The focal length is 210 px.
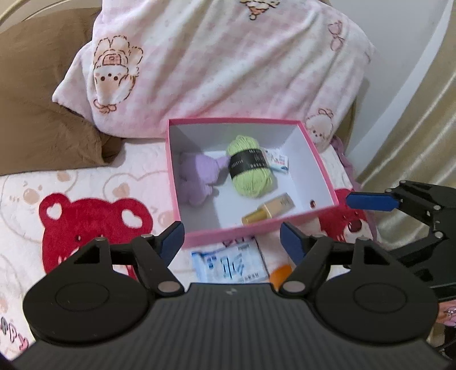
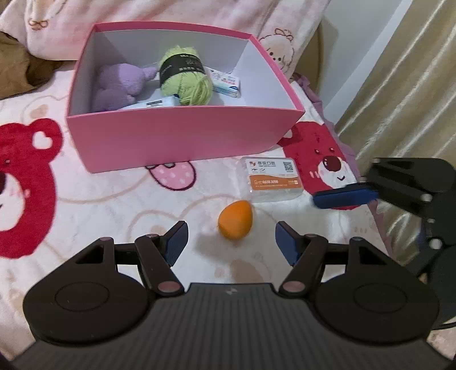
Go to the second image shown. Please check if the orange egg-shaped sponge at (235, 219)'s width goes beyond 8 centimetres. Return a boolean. False
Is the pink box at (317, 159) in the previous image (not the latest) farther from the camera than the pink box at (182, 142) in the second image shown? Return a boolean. True
